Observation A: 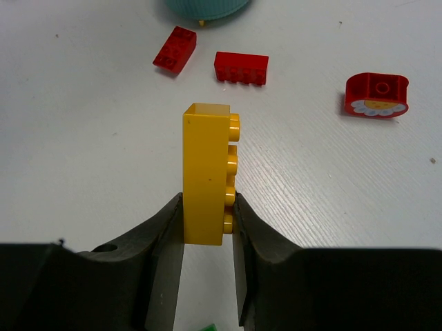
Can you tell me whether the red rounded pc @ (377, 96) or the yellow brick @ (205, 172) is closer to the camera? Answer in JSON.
{"result": "yellow brick"}
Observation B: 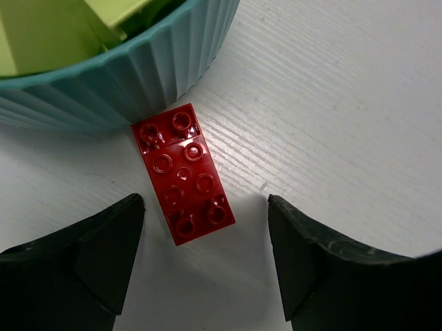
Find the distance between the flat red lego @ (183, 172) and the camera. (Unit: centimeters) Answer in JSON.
{"result_cm": 13.5}
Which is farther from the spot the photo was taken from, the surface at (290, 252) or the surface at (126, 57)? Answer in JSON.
{"result": "surface at (290, 252)"}
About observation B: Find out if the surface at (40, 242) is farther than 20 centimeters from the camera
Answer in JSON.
{"result": false}
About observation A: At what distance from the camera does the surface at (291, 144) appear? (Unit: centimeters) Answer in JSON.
{"result_cm": 31.7}
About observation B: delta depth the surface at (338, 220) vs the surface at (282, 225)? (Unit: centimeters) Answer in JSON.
{"result_cm": 4.9}
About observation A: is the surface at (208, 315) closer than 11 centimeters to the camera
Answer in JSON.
{"result": false}
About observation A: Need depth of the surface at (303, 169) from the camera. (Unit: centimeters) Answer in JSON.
{"result_cm": 30.8}
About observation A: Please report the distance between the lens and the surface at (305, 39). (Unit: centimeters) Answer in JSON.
{"result_cm": 35.3}
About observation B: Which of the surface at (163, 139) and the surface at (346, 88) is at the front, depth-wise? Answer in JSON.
{"result": "surface at (163, 139)"}
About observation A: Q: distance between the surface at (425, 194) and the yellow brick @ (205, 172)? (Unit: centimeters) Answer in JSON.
{"result_cm": 28.1}
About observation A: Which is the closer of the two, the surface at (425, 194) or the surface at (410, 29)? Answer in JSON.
{"result": "surface at (425, 194)"}
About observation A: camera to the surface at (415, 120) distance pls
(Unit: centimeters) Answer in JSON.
{"result_cm": 30.8}
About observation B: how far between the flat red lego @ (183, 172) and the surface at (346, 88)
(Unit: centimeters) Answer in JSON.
{"result_cm": 11.0}
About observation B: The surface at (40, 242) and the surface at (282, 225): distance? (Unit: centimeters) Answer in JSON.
{"result_cm": 8.6}
